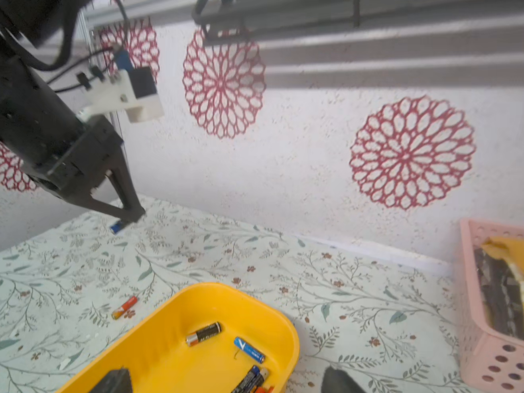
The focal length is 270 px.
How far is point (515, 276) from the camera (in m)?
0.294
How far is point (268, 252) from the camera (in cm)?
53.3
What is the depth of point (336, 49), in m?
0.435
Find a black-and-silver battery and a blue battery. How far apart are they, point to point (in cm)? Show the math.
Black-and-silver battery: pixel (206, 333), depth ≈ 36.3 cm
Blue battery: pixel (246, 347), depth ≈ 34.1 cm
Offset across the image ≈ 5.3 cm
Depth offset = 36.3 - 34.1 = 2.2 cm
Total distance = √(offset across the image² + depth offset²) = √(5.3² + 2.2²) = 5.7 cm
